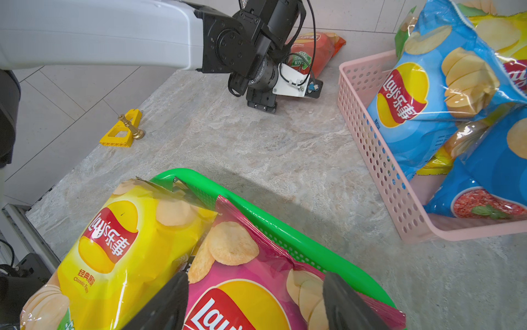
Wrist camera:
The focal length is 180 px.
Question: In the wrist camera image, what side-to-side and up-down translation aligns the tool tip with the magenta bag seen at x=242, y=309?
1) 1 cm left, 8 cm up 2) 1 cm left, 8 cm down
Answer: 2

Question: Give the along-axis distance from the fingertip plane to the magenta bag seen at x=242, y=309.
Answer: 3 cm.

